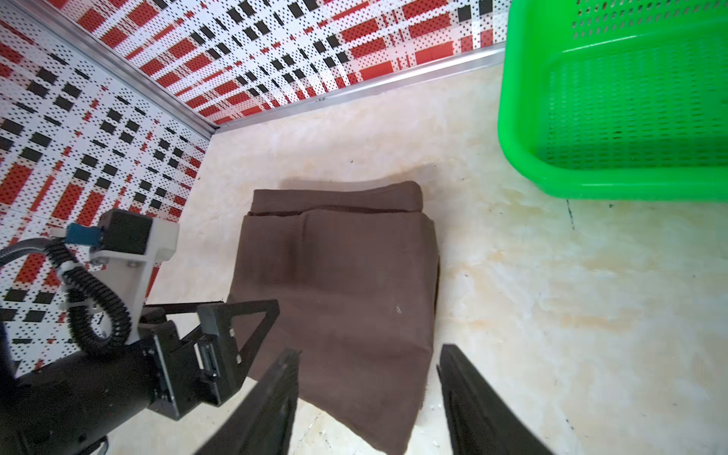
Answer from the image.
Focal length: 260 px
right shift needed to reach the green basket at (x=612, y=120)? Yes.
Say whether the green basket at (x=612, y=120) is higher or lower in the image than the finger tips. Higher.
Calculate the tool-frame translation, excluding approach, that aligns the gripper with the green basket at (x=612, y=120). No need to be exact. 0.28 m right; 0.06 m up.
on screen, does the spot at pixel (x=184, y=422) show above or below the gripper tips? Below.
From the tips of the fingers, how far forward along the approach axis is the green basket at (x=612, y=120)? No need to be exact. 0.25 m.
